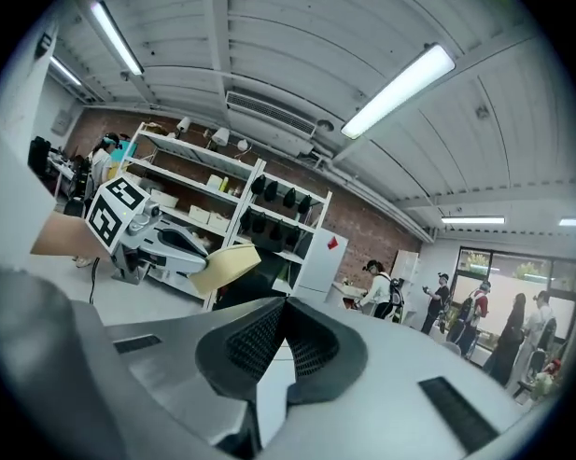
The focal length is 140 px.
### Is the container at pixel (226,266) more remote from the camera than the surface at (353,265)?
Nope

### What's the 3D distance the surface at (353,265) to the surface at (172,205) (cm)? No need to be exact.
353

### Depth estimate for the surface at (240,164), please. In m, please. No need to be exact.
1.66

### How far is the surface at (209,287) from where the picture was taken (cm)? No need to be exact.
22

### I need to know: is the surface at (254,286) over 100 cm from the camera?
Yep

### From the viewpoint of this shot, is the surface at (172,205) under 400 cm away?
Yep

